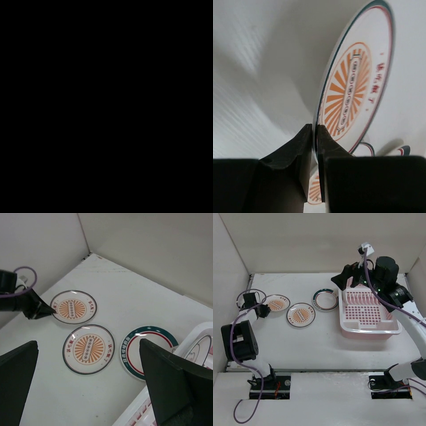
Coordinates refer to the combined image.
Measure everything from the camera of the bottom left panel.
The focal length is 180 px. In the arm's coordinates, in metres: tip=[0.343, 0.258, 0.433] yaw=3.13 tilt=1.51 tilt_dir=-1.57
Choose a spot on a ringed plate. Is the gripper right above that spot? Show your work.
Ringed plate: pixel (198, 348)
Where the gripper would land: (126, 415)
Gap right in the image ≈ 0.189 m
Gap up in the image ≈ 0.114 m
Image right, in the arm's axes = (cos(yaw), sin(yaw)) = (cos(3.13), sin(3.13)) = (-1.000, 0.012)
Image up, in the arm's axes = (-sin(yaw), cos(yaw)) = (-0.012, -1.000)
Move = gap right × image right + gap up × image up = 0.189 × (-1.000, 0.012) + 0.114 × (-0.012, -1.000) = (-0.190, -0.112) m
Goal = tip + move = (0.343, 0.258) + (-0.190, -0.112) = (0.153, 0.146) m
Length of the move = √((-0.190)² + (-0.112)²) = 0.221 m
Lined up (within 0.02 m)? 0.221 ≥ 0.02, so no
